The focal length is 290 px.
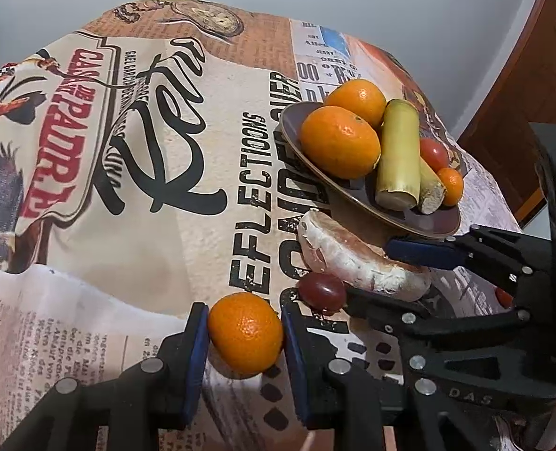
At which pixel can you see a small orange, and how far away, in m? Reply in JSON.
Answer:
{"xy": [245, 335], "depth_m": 0.098}

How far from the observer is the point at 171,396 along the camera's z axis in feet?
0.210

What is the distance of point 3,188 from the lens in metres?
0.119

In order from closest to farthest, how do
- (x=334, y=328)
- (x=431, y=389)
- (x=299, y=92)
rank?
(x=431, y=389)
(x=334, y=328)
(x=299, y=92)

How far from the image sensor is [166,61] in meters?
0.243

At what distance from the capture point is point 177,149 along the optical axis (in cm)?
19.8

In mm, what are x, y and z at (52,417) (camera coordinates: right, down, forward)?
(-54, 48, 43)

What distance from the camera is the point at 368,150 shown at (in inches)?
7.83

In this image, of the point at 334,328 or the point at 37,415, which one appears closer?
the point at 37,415

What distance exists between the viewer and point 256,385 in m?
0.115

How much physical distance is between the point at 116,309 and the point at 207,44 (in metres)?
0.359

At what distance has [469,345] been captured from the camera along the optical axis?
0.104m

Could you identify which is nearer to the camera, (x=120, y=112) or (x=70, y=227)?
(x=70, y=227)

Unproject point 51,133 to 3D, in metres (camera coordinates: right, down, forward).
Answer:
(-0.158, -0.068, 0.151)

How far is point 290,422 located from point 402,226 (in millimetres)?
139

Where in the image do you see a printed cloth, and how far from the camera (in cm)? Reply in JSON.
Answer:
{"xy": [82, 179], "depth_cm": 15.1}

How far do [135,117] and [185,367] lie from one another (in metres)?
0.178

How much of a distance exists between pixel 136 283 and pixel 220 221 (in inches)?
2.47

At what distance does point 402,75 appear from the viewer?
1.620ft
